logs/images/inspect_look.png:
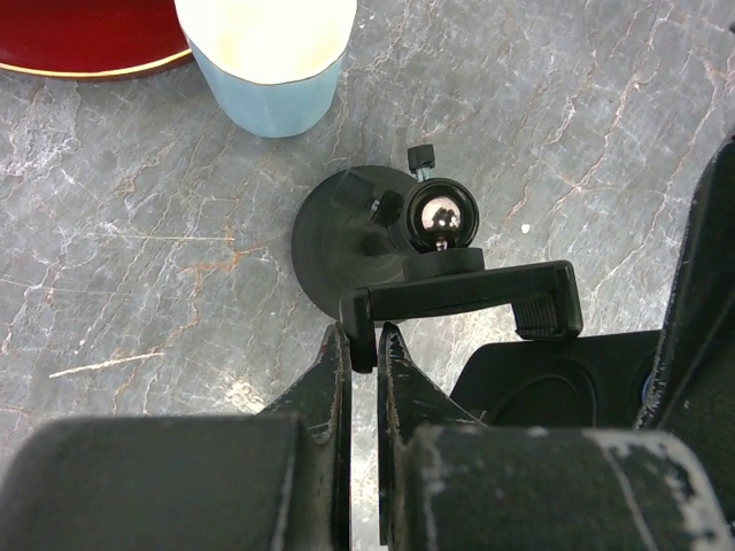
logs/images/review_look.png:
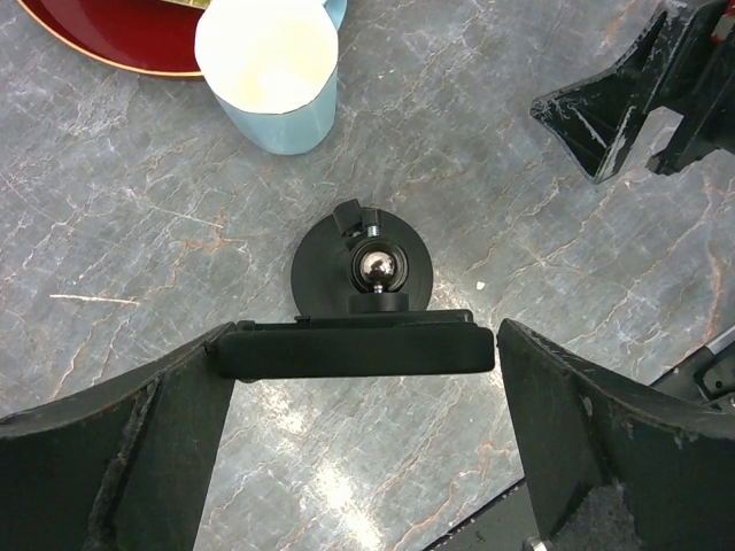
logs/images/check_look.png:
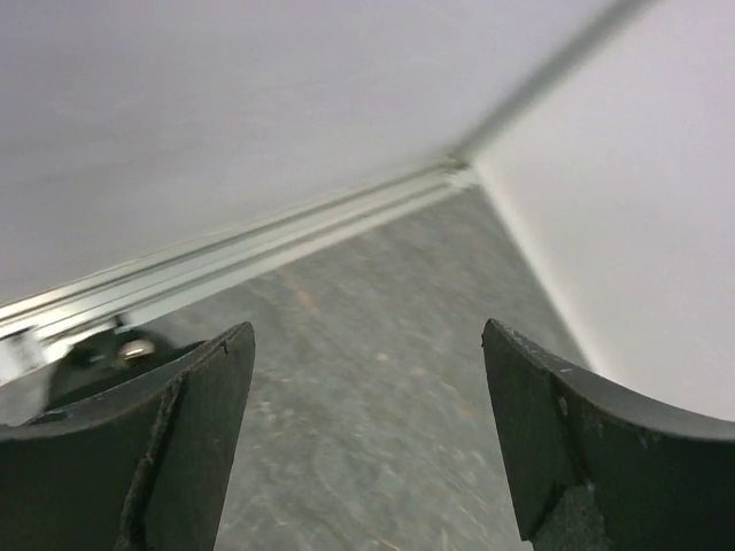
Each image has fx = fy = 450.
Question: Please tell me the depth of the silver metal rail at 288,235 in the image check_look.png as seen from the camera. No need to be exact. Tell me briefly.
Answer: Estimated at 54cm.

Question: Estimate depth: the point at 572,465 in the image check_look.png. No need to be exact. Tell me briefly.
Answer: Close to 8cm.

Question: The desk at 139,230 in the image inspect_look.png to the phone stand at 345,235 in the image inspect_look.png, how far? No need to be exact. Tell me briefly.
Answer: Around 14cm.

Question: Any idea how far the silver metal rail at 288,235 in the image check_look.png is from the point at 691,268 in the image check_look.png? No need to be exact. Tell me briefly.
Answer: Roughly 52cm.

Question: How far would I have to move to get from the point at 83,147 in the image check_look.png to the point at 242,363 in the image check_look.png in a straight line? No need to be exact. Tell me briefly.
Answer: 23cm

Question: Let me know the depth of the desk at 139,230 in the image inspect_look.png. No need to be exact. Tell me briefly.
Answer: The desk at 139,230 in the image inspect_look.png sits about 30cm away.

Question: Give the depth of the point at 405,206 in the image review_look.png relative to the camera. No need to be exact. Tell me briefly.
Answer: About 37cm.

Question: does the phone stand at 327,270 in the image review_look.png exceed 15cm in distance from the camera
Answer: yes

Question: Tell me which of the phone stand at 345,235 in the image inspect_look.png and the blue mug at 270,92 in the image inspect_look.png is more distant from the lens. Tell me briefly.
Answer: The phone stand is more distant.

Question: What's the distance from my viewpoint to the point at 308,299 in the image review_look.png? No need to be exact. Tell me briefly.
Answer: It's roughly 35cm from the lens.

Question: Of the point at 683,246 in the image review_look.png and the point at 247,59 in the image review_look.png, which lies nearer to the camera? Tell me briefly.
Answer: It's the point at 247,59 in the image review_look.png.

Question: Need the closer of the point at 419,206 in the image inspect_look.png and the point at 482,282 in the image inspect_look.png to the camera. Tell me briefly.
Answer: That would be the point at 482,282 in the image inspect_look.png.

